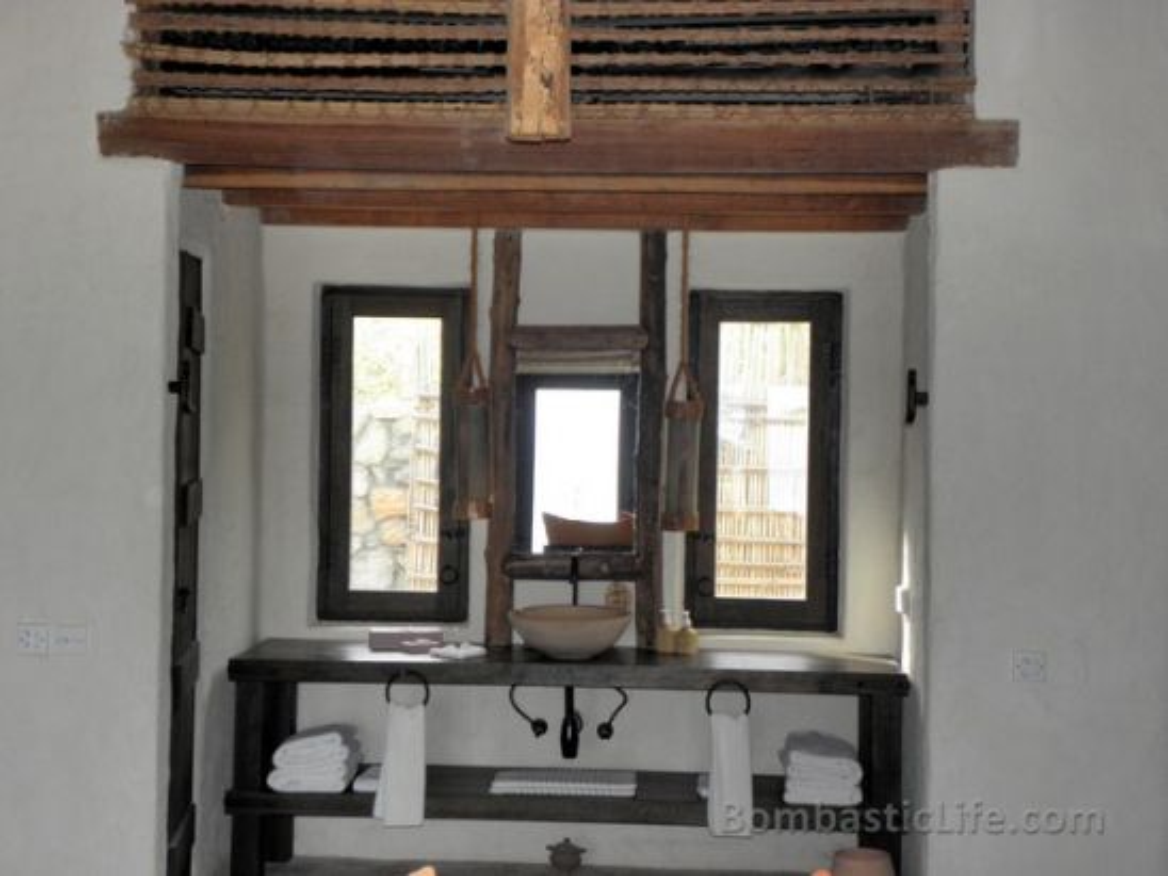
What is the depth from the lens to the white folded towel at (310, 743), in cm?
476.6
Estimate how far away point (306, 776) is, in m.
4.727
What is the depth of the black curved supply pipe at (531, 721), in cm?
496.5
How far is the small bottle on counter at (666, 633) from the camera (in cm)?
500.4
